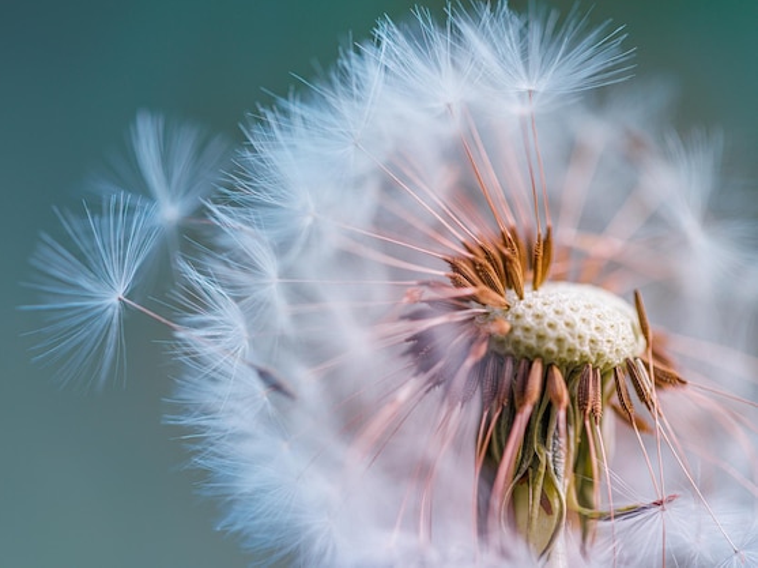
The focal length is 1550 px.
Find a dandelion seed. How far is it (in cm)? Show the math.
Pixel: (90, 288)
Opposite edges: (64, 383), (114, 196)
Apparent size = sqrt((114 - 64)^2 + (383 - 196)^2) = 194 px
Physical size: about 1.1 cm
Depth = focal length * physical size / apparent size = 1550 * 1.1 / 194 = 8.8 cm
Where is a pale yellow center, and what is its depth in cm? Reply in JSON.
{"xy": [570, 326], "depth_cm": 7.6}
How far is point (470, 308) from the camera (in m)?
0.079
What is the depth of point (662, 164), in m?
0.100
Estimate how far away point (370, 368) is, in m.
0.083
